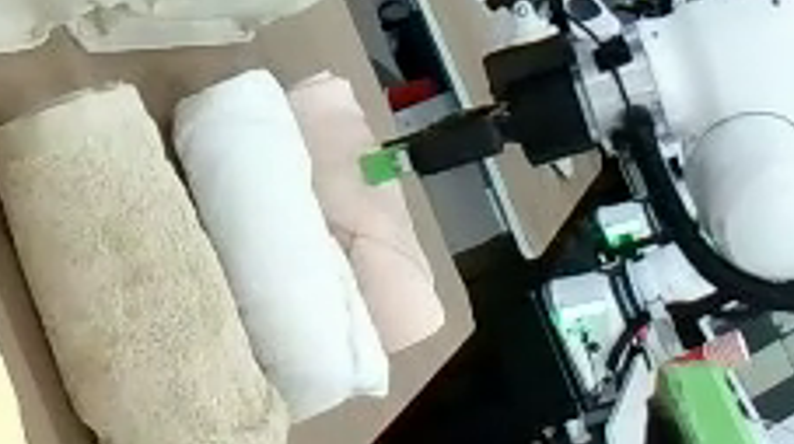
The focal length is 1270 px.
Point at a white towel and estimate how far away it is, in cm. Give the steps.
Pixel: (239, 145)
Endpoints: (217, 88), (338, 404)
Apparent size = √((338 - 217)² + (404 - 88)²) = 338 px
True size ≈ 20.9 cm
Depth = focal length × true size / apparent size = 1270 × 20.9 / 338 = 78.5 cm
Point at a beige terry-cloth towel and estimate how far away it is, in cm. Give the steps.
Pixel: (169, 389)
Endpoints: (54, 345), (219, 270)
Apparent size = √((219 - 54)² + (345 - 270)²) = 181 px
True size ≈ 8.6 cm
Depth = focal length × true size / apparent size = 1270 × 8.6 / 181 = 60.3 cm
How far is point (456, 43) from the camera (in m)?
2.283
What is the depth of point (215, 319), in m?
0.585
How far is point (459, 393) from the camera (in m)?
2.159
